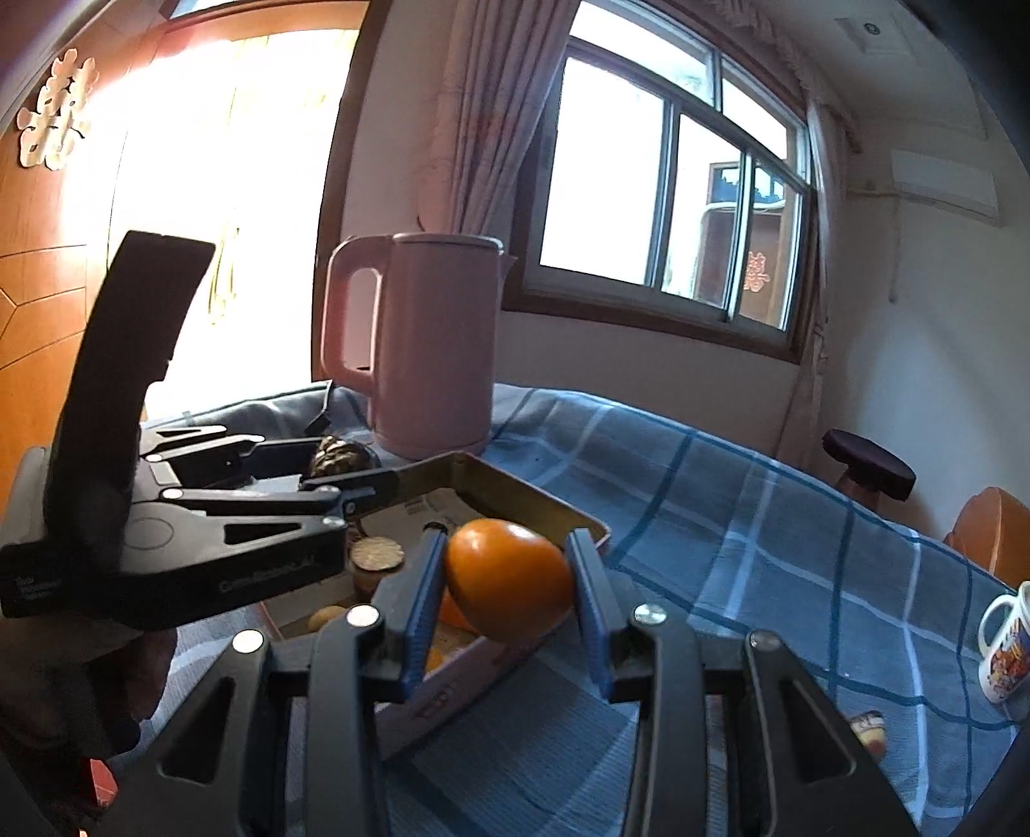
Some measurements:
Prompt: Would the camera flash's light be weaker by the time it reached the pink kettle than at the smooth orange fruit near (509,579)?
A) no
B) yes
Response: B

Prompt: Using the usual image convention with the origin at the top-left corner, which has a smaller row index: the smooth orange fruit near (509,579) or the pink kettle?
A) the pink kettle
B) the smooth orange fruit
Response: A

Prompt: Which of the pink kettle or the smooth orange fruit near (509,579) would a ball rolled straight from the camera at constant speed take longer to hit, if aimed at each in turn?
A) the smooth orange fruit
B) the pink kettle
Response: B

